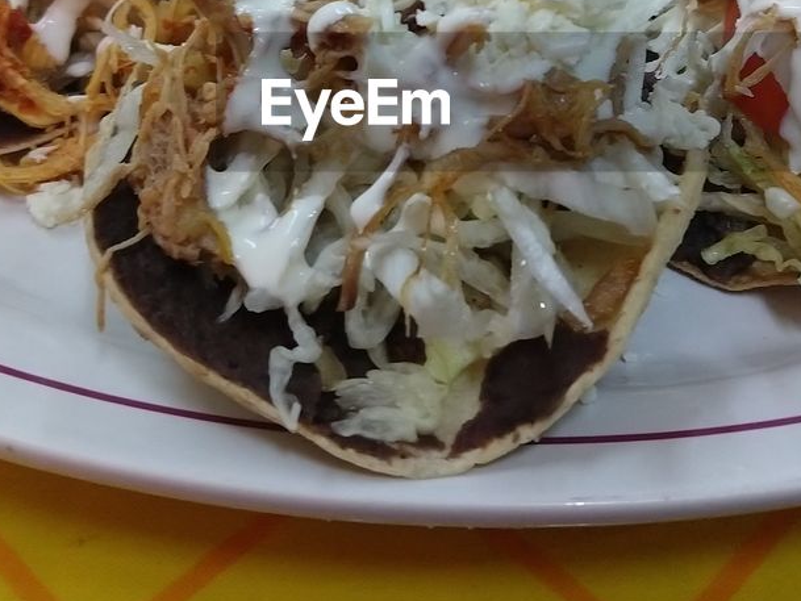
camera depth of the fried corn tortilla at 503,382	11.0 in
